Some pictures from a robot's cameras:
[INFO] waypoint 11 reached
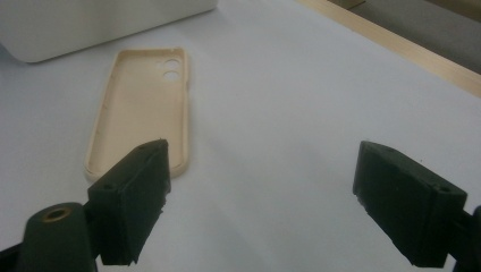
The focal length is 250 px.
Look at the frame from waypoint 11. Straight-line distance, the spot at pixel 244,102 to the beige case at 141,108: 103 millimeters.
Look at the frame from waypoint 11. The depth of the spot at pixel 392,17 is 1867 millimeters.
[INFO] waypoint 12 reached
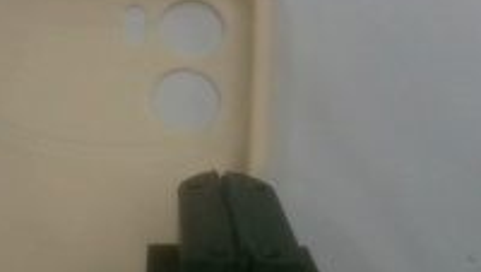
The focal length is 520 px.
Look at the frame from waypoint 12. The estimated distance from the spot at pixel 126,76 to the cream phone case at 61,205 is 39 millimeters.
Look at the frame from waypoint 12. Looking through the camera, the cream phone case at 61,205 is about 123 millimeters away.
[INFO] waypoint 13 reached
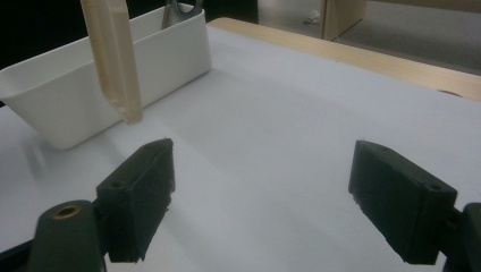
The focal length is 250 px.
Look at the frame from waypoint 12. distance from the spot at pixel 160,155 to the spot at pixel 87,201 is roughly 21 millimeters
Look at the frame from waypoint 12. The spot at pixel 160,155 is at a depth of 131 millimeters.
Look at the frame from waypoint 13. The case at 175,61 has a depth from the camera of 367 millimeters.
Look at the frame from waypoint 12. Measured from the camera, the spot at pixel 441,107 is 148 millimeters away.
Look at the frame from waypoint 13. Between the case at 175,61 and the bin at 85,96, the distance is 130 millimeters.
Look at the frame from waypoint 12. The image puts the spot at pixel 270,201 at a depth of 91 millimeters.
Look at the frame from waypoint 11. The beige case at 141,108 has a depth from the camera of 242 millimeters.
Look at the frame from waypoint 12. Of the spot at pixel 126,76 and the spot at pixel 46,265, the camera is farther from the spot at pixel 126,76.
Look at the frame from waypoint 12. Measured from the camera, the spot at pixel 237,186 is 96 millimeters away.
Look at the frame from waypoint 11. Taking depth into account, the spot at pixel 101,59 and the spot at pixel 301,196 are 267 millimeters apart.
